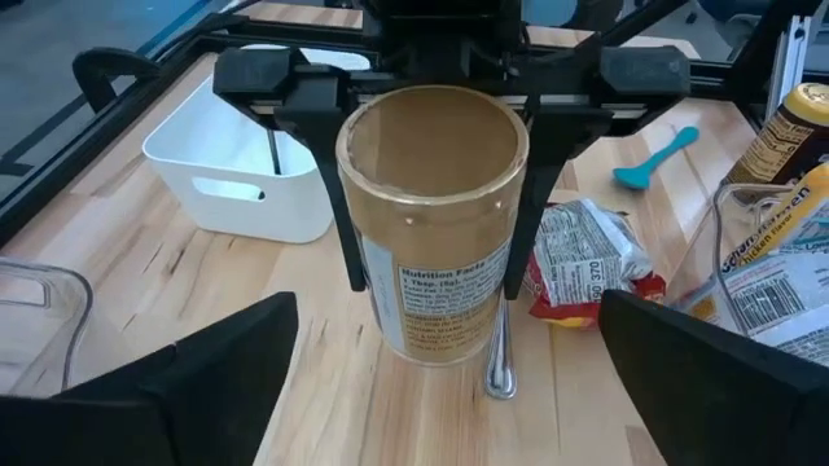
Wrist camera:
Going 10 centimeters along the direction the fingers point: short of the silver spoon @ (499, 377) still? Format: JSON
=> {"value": true}
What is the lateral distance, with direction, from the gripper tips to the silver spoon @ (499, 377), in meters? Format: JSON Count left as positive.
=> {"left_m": -0.046}
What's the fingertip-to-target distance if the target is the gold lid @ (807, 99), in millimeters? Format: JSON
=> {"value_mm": 415}
